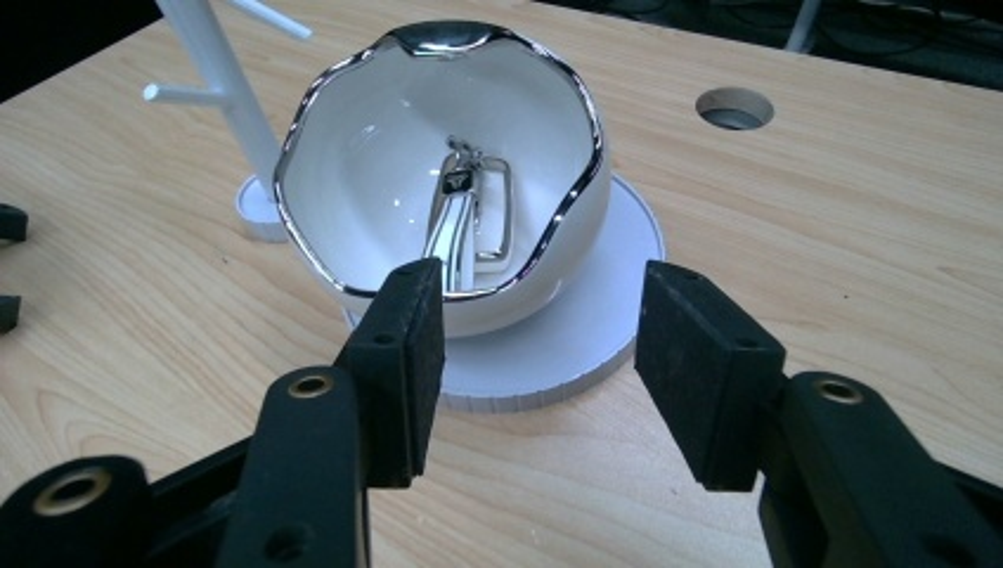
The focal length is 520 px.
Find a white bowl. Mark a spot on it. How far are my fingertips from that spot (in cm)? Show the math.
Where the fingertips would meet: pixel (541, 313), depth: about 11.2 cm
White bowl: pixel (457, 79), depth: about 25.1 cm
Forward = object depth - fingertip depth = 25.1 - 11.2 = 13.9 cm
Right of the fingertips: about -3.0 cm
Down from the fingertips: about -10.6 cm
Distance = sqrt(forward^2 + right^2 + down^2) = sqrt(13.9^2 + (-3.0)^2 + (-10.6)^2) = 17.7 cm
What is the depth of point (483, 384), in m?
0.222
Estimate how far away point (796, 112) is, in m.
0.335
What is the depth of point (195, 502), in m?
0.065
